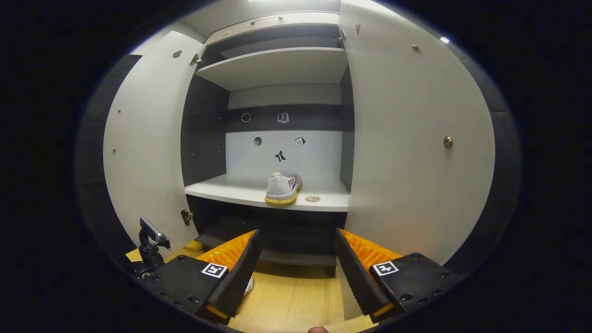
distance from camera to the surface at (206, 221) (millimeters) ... 444
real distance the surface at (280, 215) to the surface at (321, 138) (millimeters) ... 405
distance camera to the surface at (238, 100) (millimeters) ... 509
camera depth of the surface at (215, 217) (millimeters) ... 504
